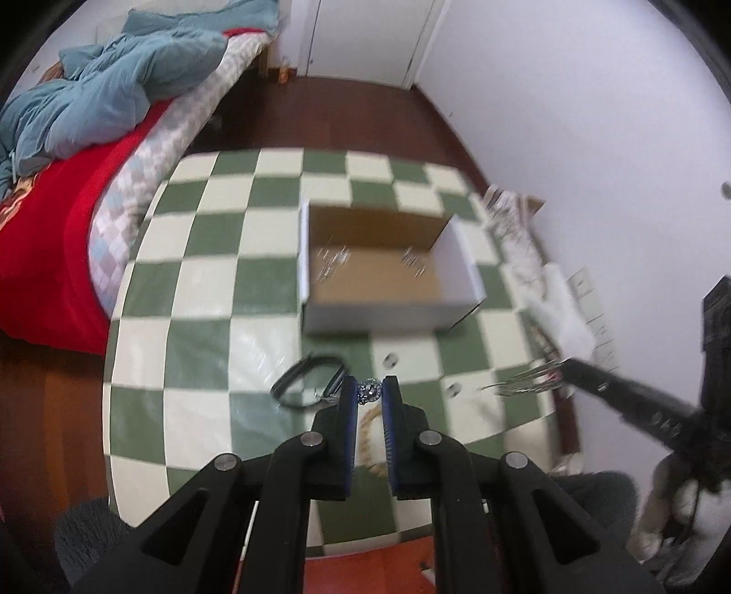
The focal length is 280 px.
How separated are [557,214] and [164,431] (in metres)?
1.199

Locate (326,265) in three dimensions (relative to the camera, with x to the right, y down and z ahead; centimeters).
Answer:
(-4.9, -5.4, 33.3)

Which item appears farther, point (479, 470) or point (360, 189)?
point (360, 189)

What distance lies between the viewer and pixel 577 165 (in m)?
0.680

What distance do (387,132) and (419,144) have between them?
0.193 meters

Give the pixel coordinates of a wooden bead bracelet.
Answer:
[366, 434]

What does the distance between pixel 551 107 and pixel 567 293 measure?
770mm

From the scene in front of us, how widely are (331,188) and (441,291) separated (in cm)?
22.4

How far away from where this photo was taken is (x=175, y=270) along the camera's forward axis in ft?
0.931

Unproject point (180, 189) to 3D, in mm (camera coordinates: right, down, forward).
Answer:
(-293, -188, 337)

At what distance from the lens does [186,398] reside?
9.05 inches

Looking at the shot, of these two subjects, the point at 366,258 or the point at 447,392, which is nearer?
the point at 447,392

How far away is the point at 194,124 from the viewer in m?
0.462

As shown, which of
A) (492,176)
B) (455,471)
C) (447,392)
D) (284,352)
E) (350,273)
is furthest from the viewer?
(492,176)

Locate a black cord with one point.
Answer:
(302, 382)

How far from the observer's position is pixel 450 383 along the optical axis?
306 mm

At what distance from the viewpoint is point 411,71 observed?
1647 millimetres

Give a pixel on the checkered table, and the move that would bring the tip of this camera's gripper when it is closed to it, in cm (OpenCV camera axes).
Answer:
(206, 283), offset (-18.7, -6.5, 15.7)

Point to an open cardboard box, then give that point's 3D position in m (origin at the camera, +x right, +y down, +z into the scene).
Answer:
(379,270), at (0.016, -0.050, 0.349)

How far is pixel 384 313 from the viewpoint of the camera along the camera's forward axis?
0.270 m

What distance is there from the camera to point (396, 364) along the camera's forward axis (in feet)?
0.987
